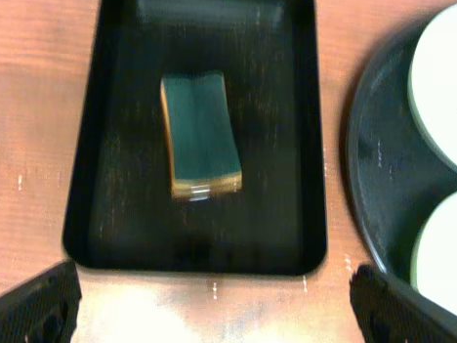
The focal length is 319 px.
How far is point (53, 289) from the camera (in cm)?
8.1
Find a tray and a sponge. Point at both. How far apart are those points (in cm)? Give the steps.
Tray: at (381, 158), depth ≈ 29.0 cm
Sponge: at (201, 138), depth ≈ 25.5 cm
Offset in the image plane ≈ 16.4 cm
Depth offset = 29.0 − 25.5 = 3.5 cm
Total distance = √(offset in the image plane² + depth offset²) = √(16.4² + 3.5²) = 16.8 cm
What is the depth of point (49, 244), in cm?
25.3
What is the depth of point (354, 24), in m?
0.33
